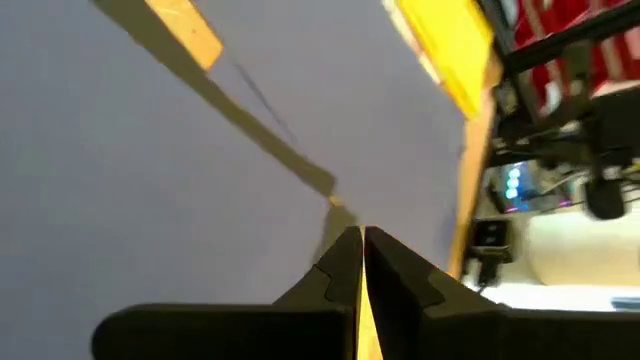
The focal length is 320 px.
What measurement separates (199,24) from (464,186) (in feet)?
1.298

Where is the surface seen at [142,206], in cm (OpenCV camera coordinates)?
(-9.5, 1.2, 17.0)

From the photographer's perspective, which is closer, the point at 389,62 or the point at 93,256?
the point at 93,256

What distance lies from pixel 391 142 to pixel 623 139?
208 millimetres

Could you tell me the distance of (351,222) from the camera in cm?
28.3

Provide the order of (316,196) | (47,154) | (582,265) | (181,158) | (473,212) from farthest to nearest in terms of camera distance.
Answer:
(582,265) → (473,212) → (316,196) → (181,158) → (47,154)

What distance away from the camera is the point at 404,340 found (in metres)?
0.061

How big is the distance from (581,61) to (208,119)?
0.378m

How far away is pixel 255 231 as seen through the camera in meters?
0.216

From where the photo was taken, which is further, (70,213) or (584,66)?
(584,66)

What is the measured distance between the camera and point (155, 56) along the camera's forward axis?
18.7cm

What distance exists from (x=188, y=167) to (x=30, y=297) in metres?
0.091

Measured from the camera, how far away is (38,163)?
0.469 ft

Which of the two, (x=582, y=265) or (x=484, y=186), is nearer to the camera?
(x=484, y=186)

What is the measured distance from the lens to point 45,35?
15.2 centimetres

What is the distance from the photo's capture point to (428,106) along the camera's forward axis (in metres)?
0.424

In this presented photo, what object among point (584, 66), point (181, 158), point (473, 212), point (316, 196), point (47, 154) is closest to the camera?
point (47, 154)

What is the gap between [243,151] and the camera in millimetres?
219

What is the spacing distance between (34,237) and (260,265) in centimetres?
11.7

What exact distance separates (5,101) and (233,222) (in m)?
0.121

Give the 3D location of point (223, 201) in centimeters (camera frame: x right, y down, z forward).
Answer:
(-6.2, 1.1, 20.3)

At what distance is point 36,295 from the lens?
0.446 ft

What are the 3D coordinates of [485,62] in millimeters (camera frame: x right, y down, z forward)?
(305, -228, 602)
